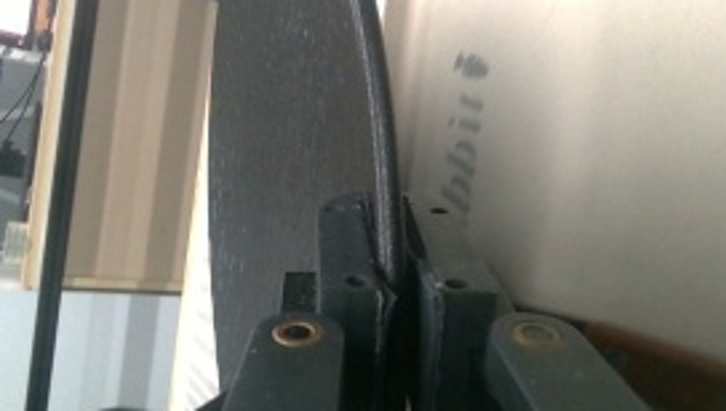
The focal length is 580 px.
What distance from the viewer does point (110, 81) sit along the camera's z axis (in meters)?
1.44

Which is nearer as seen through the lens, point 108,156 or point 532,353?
point 532,353

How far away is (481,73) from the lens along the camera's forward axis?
0.703ft

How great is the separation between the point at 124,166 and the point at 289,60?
1400 mm

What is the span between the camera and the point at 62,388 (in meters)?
1.33

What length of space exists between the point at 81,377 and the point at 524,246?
144.1 centimetres

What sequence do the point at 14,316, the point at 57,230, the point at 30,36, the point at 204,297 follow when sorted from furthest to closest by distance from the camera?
the point at 30,36 > the point at 14,316 > the point at 57,230 > the point at 204,297

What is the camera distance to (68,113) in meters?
1.21

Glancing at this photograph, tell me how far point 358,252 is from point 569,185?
0.349 feet

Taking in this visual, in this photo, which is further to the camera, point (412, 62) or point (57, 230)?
point (57, 230)

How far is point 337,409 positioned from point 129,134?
1534mm

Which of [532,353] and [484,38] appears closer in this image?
[532,353]

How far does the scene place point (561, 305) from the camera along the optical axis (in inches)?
6.79

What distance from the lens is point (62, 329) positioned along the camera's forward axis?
1344 mm

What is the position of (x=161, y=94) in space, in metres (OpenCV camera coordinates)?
(-0.538, -0.295, 1.508)

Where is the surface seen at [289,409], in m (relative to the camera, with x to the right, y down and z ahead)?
(-0.008, 0.021, 0.060)

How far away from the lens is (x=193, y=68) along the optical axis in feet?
5.11

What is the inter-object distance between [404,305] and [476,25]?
16.0 cm

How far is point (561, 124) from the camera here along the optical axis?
0.18 metres

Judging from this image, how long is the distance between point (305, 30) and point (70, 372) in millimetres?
1444

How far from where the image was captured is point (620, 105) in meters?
0.17

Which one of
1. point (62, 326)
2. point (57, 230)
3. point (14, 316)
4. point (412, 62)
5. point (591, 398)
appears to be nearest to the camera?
point (591, 398)

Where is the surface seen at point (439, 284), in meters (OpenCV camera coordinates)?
(0.010, 0.011, 0.080)
